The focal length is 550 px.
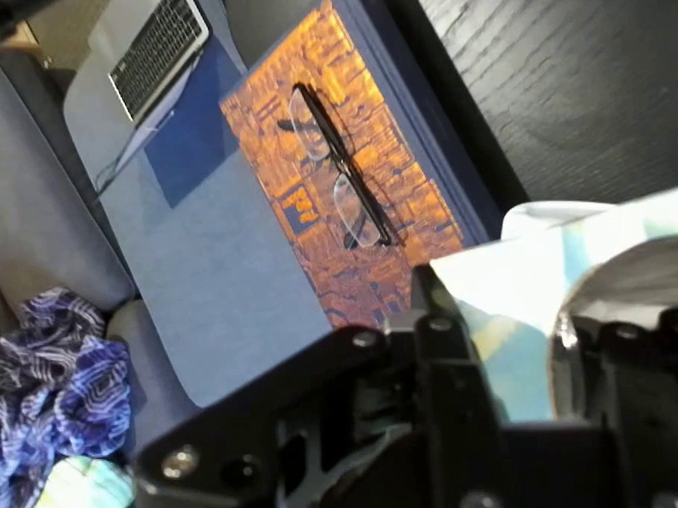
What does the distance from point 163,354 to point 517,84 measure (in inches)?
42.65

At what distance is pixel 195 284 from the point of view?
1.096 metres

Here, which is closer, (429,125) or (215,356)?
(429,125)

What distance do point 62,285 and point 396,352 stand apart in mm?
1432

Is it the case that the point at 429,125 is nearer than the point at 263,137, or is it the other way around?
the point at 429,125

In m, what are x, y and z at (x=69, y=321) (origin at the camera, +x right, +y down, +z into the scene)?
(-0.656, 0.165, 1.351)

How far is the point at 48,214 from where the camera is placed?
4.492 ft

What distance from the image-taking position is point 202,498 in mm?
83

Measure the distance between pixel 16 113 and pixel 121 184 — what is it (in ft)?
1.602

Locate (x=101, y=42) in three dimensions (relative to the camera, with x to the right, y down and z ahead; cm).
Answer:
(-47.2, -42.2, 109.7)

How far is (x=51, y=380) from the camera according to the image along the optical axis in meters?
1.285

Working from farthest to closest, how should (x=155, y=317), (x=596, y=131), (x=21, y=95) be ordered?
(x=21, y=95)
(x=155, y=317)
(x=596, y=131)

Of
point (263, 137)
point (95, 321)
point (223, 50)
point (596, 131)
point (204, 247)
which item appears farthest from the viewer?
point (95, 321)

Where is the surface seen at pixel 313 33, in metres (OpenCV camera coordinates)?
(-0.018, -0.157, 0.389)

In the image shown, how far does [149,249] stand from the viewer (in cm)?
116.6

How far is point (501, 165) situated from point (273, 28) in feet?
0.774

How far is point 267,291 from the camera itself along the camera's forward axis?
971 millimetres

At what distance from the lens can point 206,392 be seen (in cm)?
116.5

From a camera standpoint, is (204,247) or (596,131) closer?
(596,131)

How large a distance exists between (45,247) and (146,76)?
60.8cm

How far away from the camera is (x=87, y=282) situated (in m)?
1.334

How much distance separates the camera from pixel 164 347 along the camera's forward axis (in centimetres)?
122.8

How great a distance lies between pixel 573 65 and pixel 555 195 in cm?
8.3
